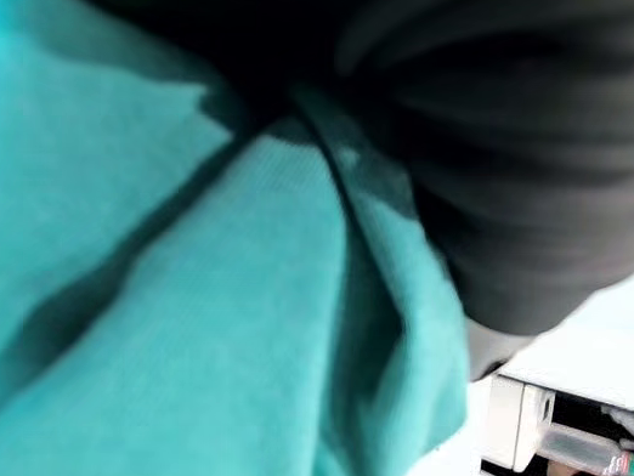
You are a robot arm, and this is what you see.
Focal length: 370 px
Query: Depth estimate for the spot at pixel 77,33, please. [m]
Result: 0.073m.
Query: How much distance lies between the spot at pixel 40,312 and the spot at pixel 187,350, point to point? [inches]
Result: 1.1in.
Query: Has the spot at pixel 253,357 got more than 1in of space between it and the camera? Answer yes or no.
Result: Yes.
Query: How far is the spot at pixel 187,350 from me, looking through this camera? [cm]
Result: 6.5cm.
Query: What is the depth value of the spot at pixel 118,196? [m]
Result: 0.073m.
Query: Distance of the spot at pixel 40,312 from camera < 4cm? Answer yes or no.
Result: No.
